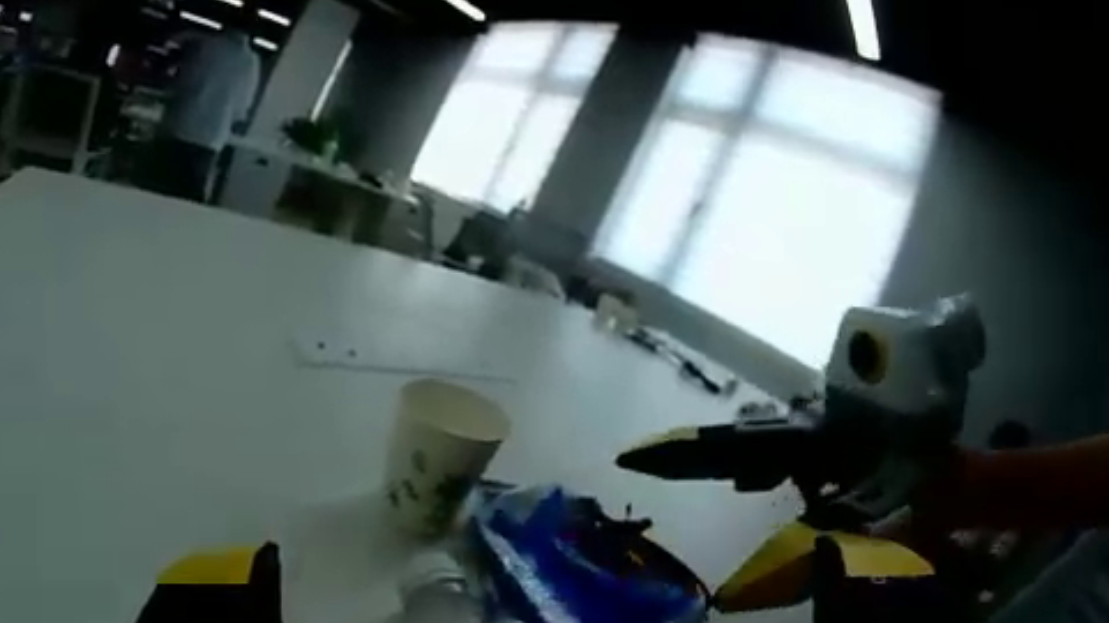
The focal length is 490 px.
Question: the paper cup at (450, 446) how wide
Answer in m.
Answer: ~0.054 m

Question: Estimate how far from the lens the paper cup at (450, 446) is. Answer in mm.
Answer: ~249 mm

